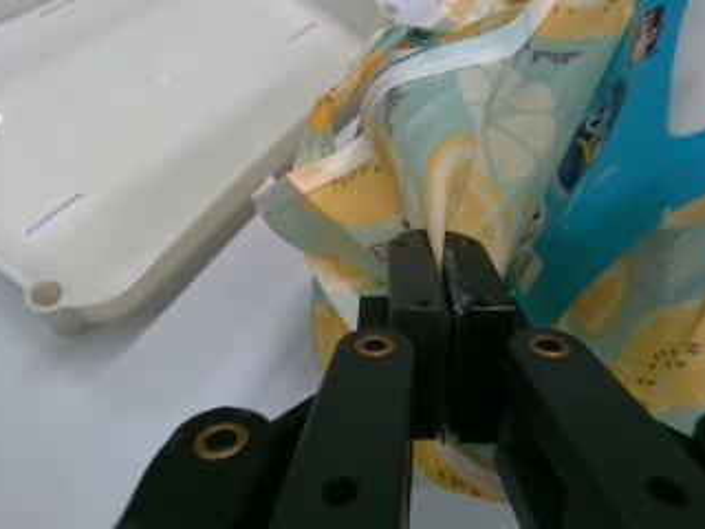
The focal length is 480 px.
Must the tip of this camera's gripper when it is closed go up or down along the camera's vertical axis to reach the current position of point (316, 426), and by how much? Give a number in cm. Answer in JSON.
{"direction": "down", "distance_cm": 1.8}

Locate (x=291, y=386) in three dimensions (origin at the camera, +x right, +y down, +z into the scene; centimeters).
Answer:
(-3.3, 6.7, 26.5)

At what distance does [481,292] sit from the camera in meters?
0.084

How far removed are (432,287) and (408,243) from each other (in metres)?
0.024

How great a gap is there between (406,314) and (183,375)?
20.5cm

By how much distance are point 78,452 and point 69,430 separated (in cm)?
1.1

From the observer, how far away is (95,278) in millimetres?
263

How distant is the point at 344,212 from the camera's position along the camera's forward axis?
0.136 meters

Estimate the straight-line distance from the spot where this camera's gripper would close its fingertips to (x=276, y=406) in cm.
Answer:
17.5

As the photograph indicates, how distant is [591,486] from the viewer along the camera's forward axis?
49 millimetres

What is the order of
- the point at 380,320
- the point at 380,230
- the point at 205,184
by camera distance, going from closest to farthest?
the point at 380,320 < the point at 380,230 < the point at 205,184

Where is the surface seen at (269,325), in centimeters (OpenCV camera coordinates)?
(-4.7, 3.5, 27.7)

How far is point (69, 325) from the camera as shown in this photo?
0.779 ft

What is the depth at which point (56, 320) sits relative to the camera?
22.7 cm

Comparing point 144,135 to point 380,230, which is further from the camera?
point 144,135

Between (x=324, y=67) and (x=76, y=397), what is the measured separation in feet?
0.927

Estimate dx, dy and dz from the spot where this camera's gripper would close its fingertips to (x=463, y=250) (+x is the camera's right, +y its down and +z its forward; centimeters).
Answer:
(0.7, -0.5, -0.9)

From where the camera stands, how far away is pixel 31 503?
217mm

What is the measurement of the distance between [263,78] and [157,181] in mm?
117

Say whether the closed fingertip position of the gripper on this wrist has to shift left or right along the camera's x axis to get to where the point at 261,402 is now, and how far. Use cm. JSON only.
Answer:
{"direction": "left", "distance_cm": 6.5}

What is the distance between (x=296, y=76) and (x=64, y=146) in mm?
164

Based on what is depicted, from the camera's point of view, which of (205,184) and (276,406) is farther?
(205,184)

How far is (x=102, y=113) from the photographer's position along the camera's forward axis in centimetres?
30.8

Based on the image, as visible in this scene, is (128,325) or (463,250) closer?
(463,250)

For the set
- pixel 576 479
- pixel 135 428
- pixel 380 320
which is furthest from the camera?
pixel 135 428

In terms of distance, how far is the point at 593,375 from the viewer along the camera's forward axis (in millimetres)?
65

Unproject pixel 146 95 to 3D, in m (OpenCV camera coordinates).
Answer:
(-0.135, -0.111, 0.322)
